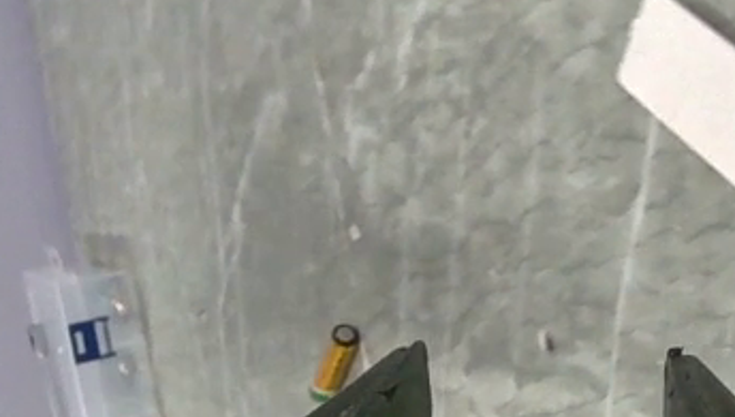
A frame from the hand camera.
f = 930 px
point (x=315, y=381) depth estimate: 0.383 metres
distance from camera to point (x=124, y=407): 0.650 metres
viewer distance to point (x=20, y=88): 0.819 metres
